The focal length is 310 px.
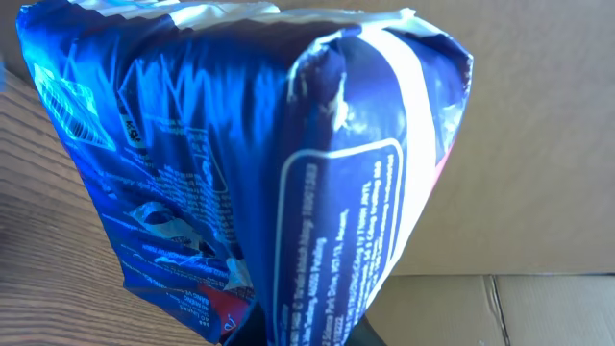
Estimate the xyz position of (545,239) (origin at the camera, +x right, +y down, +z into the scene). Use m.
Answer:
(0.368, 0.104, 0.472)

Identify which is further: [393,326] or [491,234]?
[393,326]

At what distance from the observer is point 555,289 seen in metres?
0.63

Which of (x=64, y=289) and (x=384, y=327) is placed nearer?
(x=64, y=289)

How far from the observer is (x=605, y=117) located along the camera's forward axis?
0.759ft

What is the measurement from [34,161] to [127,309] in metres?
0.14

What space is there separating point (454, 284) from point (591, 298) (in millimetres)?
245

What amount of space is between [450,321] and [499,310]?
10.1cm

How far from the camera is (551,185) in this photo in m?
0.33

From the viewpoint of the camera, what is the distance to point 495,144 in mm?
275

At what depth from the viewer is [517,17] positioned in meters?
0.17

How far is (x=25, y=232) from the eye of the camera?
0.20m

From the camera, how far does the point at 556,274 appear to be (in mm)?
638

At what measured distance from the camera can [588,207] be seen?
1.204 feet

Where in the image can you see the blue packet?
[241,163]

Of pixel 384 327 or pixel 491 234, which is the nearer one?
pixel 491 234

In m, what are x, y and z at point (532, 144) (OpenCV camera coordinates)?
(0.199, -0.024, 0.269)

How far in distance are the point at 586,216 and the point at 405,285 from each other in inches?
16.33
